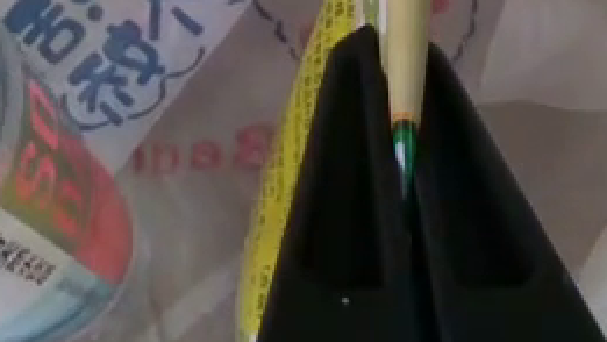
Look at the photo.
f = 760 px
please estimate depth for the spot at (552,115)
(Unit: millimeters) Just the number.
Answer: 262
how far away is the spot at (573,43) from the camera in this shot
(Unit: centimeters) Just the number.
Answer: 26.5
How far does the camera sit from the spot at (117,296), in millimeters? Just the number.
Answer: 237
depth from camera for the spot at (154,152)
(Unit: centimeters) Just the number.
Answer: 25.3
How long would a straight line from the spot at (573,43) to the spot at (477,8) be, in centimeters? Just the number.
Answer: 3.5
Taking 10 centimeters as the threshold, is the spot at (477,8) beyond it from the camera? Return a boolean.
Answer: True
